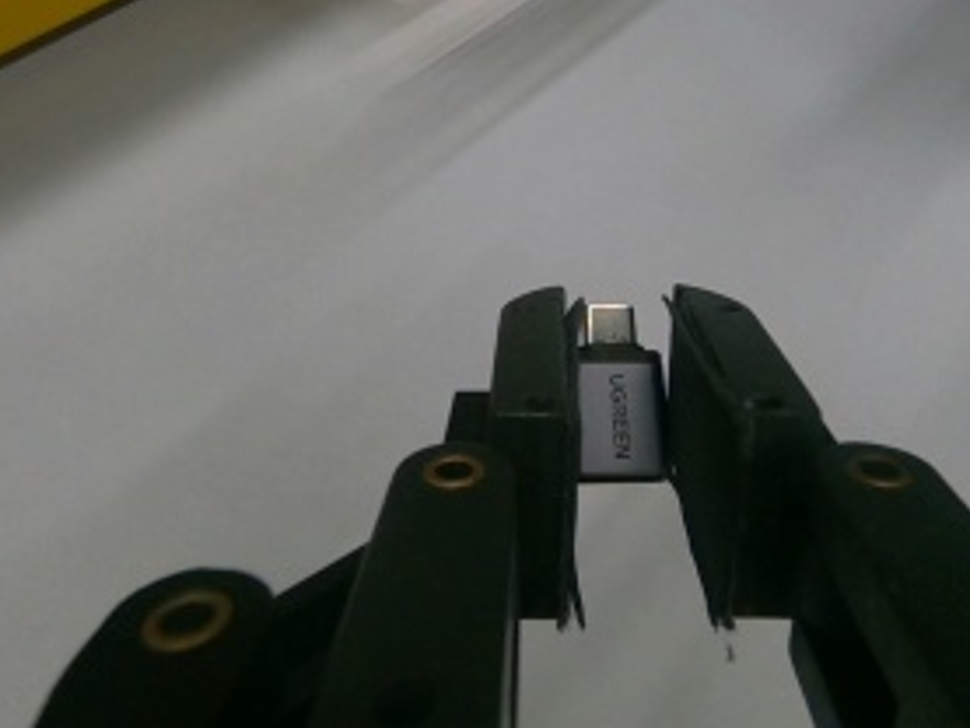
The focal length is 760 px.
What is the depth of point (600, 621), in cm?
16.1
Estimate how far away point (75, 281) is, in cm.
18.7
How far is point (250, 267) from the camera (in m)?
0.20
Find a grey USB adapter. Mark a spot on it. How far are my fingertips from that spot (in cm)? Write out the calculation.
Where the fingertips would meet: pixel (604, 358), depth ≈ 11.4 cm
Grey USB adapter: pixel (618, 383), depth ≈ 9.1 cm
Ahead = object depth - fingertip depth = 9.1 - 11.4 = -2.3 cm
Right of the fingertips ≈ 0.0 cm
Down from the fingertips ≈ 0.1 cm
Straight-line distance = sqrt(ahead^2 + right^2 + down^2) = sqrt((-2.3)^2 + 0.0^2 + 0.1^2) = 2.3 cm
